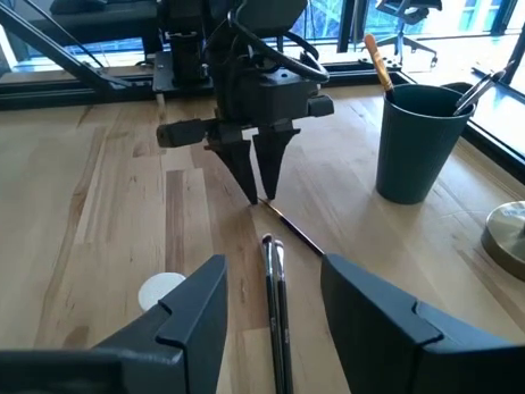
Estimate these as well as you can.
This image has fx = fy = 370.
[request] Tell me if the dark cup would slide into a 12 cm opening without touching the sides.
[reply] yes
[request] longest dimension the dark cup
A rough figure will do. Reply in plain English.
[reply] The true length of the dark cup, not its pixel size, is 12 cm.
